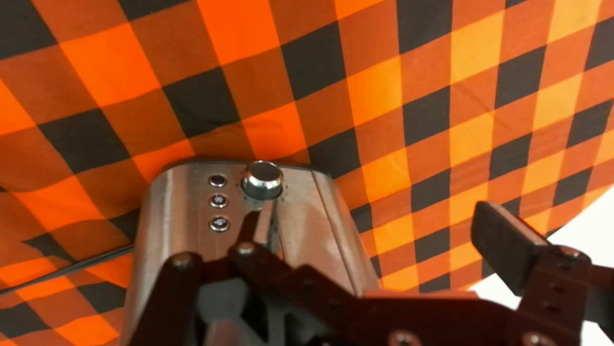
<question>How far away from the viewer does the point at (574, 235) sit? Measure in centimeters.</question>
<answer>It's about 42 centimeters away.</answer>
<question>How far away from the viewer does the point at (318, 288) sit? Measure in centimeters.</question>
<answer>It's about 9 centimeters away.</answer>
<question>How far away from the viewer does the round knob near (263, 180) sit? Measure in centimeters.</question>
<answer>It's about 22 centimeters away.</answer>
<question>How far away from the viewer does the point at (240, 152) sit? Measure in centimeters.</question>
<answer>It's about 25 centimeters away.</answer>
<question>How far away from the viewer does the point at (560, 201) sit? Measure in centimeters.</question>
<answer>It's about 37 centimeters away.</answer>
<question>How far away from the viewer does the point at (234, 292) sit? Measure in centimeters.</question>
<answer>It's about 11 centimeters away.</answer>
